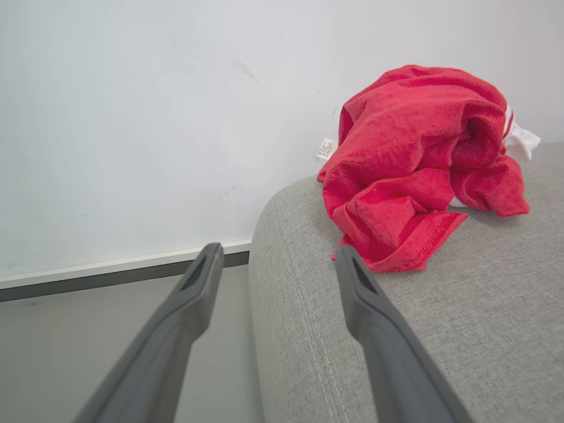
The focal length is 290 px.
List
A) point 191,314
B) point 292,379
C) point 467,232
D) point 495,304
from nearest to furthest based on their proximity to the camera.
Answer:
point 191,314, point 495,304, point 292,379, point 467,232

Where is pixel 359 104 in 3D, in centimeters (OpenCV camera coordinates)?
(7.0, -9.7, 26.7)

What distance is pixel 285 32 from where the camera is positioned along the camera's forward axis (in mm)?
481

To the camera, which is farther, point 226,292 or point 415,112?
point 226,292

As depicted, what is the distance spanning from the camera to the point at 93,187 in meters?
0.549

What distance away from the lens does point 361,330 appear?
0.078m

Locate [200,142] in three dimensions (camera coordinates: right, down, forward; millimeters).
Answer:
(-153, -128, 545)

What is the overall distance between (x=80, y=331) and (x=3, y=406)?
0.166 m

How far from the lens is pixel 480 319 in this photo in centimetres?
15.9

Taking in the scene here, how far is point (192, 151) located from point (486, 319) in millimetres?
518

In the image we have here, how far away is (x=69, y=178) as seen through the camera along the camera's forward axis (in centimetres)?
53.1

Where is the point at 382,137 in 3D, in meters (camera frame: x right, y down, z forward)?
(0.070, -0.052, 0.205)

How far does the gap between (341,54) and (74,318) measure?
2.482ft

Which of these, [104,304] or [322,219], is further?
[104,304]

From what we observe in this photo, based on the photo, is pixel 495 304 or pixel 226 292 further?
pixel 226 292

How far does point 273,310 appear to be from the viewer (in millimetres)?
245

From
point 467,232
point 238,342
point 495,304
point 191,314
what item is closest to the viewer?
point 191,314

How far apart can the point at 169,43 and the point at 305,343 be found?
48.2cm

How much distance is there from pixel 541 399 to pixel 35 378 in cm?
71.8

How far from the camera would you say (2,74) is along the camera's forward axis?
43.3 cm

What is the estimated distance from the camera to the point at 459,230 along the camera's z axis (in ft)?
0.723

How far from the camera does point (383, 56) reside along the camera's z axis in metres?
0.527

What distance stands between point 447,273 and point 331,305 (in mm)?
82
